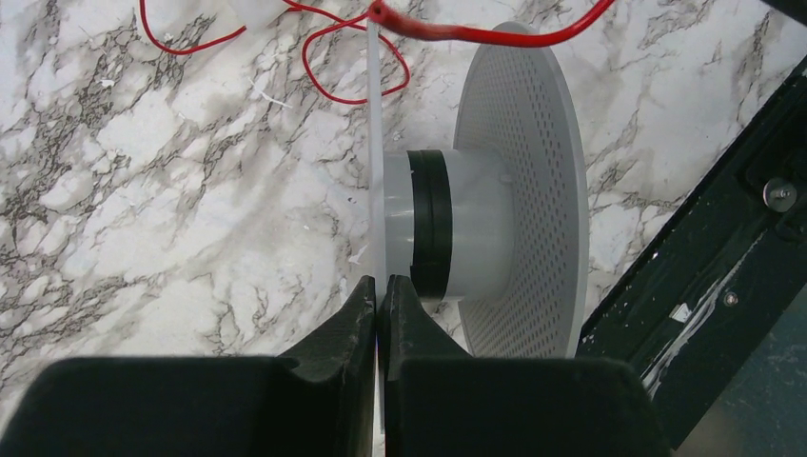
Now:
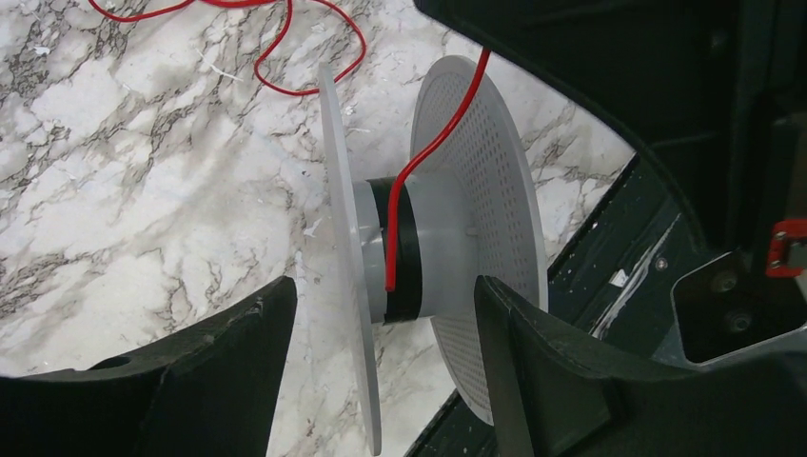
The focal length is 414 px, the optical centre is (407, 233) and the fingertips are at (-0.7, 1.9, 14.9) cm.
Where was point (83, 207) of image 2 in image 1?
[141, 232]
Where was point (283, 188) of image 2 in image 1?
[329, 215]
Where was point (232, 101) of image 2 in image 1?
[281, 127]
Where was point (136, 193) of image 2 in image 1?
[189, 219]
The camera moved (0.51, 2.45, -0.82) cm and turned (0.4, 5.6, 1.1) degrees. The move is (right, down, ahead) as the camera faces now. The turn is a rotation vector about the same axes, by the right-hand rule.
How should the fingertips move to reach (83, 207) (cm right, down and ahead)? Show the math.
In image 1: (141, 232)
Lens distortion: small
Without the rotation = (141, 232) rotated by (-0.4, -5.6, -1.1) degrees = (80, 241)
Shift in y = 241 - 207 = 34 px
Pixels from centre = 241 - 233 = 8 px
Depth = (focal length × move down - pixels from centre × move ahead) / shift = (414 × 2.45 - 8 × (-0.82)) / 34 = (1014.3 - (-6.56)) / 34 = 1020.86 / 34 = 30.0 cm
Right of the camera ≈ -23.9 cm
Down from the camera ≈ -1.9 cm
From the fingertips = (right, down, depth) - fingertips = (-23.9, -1.9, 30.0) - (-0.7, 1.9, 14.9) = (-23.2, -3.8, 15.1) cm
Would the fingertips close on that exact spot? no
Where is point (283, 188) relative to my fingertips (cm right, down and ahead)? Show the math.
In image 1: (329, 215)
Lens distortion: small
Without the rotation = (329, 215) rotated by (-0.4, -5.6, -1.1) degrees = (286, 219)
Shift in y = 219 - 188 = 31 px
Pixels from centre = 219 - 233 = -14 px
Depth = (focal length × move down - pixels from centre × move ahead) / shift = (414 × 2.45 - (-14) × (-0.82)) / 31 = (1014.3 - 11.48) / 31 = 1002.82 / 31 = 32.3 cm
Right of the camera = (x - centre x) × depth / focal length = (283 - 407) × 32.3 / 414 = -9.7 cm
Down from the camera = (y - centre y) × depth / focal length = (188 - 233) × 32.3 / 414 = -3.5 cm
From the fingertips = (right, down, depth) - fingertips = (-9.7, -3.5, 32.3) - (-0.7, 1.9, 14.9) = (-9.0, -5.4, 17.4) cm
Would the fingertips close on that exact spot? no
